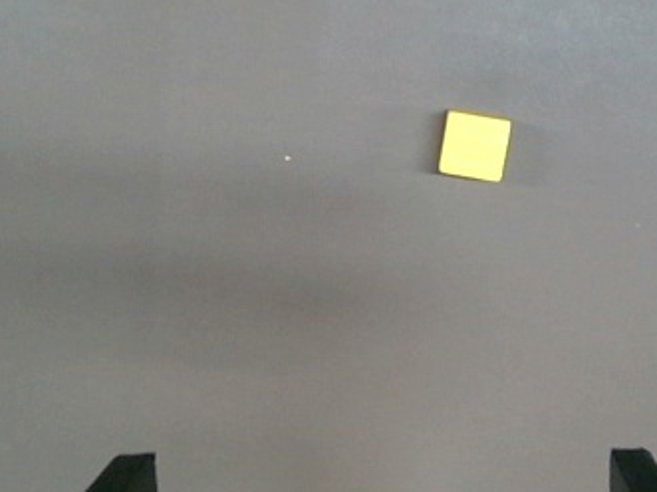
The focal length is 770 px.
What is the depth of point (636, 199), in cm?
65.6
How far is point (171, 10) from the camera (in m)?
0.638
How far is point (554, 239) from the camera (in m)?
0.662
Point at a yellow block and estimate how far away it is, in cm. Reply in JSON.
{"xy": [477, 141], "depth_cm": 60.3}
